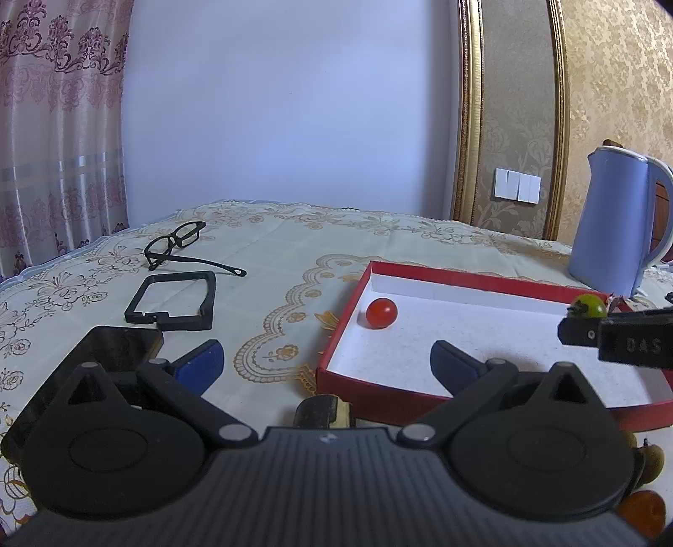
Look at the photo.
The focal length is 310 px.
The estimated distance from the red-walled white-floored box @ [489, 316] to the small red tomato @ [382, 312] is 0.12 m.
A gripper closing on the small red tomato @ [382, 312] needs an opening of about 0.03 m.
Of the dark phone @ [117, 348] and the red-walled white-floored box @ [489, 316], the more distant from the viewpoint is the red-walled white-floored box.
